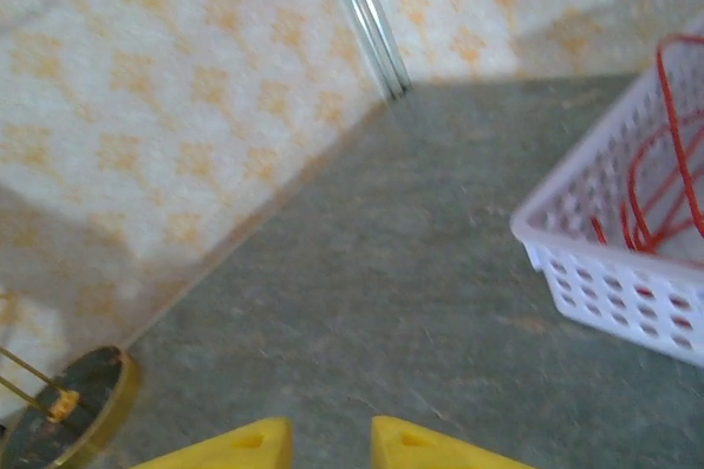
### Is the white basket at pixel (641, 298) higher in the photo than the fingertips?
Yes.

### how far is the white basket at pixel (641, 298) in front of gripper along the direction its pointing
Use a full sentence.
Projected onto the approach axis, the distance from the fingertips to the white basket at pixel (641, 298) comes to 0.124 m.

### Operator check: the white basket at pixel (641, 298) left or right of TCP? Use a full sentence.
To reach the white basket at pixel (641, 298), the hand has to go right.

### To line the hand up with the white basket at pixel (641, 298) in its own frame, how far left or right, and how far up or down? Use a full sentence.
The in-plane displacement from the gripper axis to the white basket at pixel (641, 298) amounts to 0.150 m right and 0.039 m down.

